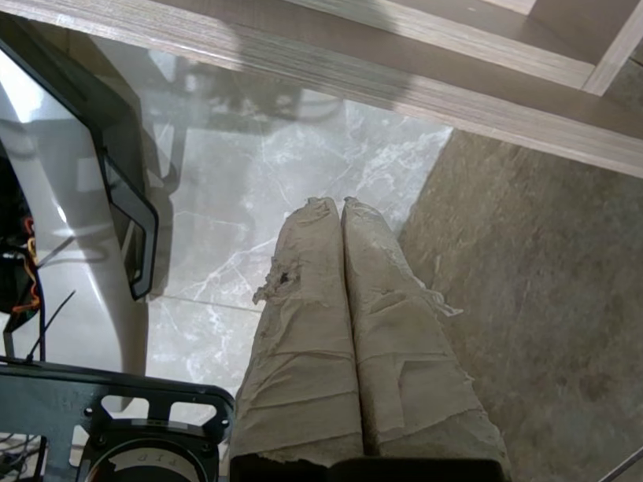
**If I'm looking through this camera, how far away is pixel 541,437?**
49.0 cm

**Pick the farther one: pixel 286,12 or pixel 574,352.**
Pixel 574,352

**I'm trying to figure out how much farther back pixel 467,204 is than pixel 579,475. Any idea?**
29.0 cm

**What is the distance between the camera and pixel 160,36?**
24.6 cm

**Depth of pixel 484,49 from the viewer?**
35.1 cm

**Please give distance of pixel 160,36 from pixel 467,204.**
56.2 cm

